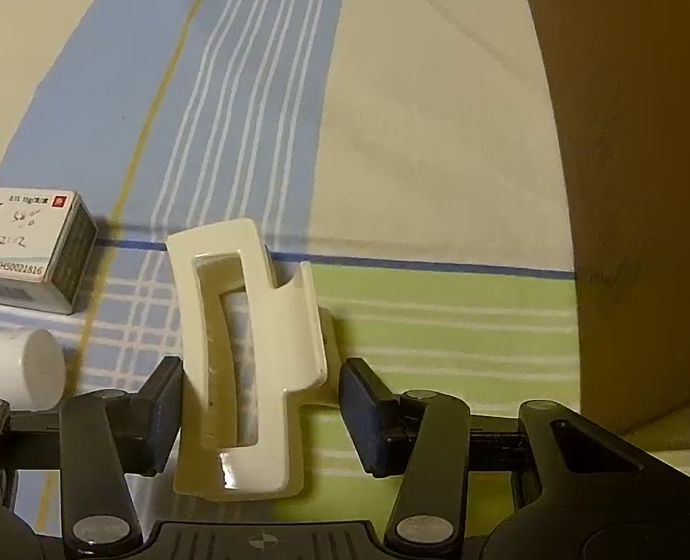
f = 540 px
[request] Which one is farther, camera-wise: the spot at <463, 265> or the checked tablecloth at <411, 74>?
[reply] the checked tablecloth at <411, 74>
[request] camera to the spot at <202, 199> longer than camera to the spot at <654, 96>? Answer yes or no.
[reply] yes
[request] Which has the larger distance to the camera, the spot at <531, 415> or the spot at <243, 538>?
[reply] the spot at <531, 415>
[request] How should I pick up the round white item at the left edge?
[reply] Gently by its sides, so it doesn't roll
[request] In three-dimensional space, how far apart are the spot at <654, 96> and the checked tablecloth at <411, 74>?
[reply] 129 millimeters
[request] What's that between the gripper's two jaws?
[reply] A cream plastic piece with an opening
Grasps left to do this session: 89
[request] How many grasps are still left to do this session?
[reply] 89 grasps
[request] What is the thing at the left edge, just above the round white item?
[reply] It is a small printed carton.
